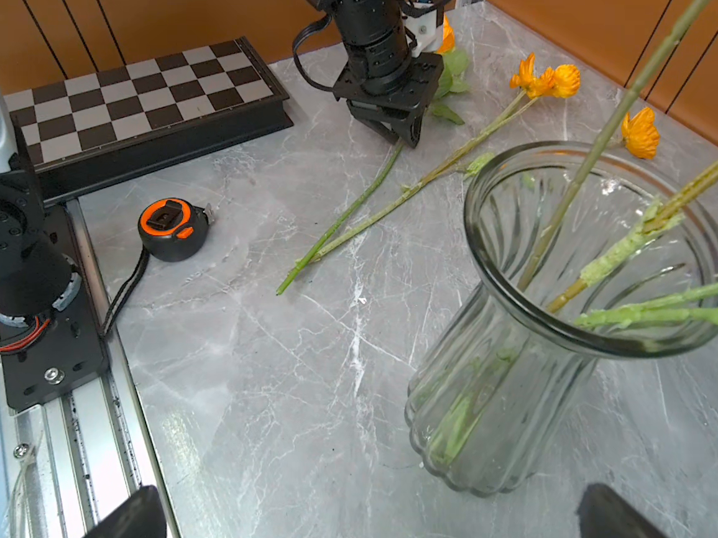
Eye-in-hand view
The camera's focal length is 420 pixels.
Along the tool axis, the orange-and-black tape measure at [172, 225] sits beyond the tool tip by 305 millimetres.
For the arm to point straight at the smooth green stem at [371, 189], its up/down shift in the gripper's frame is 52 millimetres down.
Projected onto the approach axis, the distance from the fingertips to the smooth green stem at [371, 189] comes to 394 millimetres.
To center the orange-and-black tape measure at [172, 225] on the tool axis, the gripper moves 181 millimetres left and 57 millimetres down.
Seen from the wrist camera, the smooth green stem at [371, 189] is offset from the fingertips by 5 millimetres right.
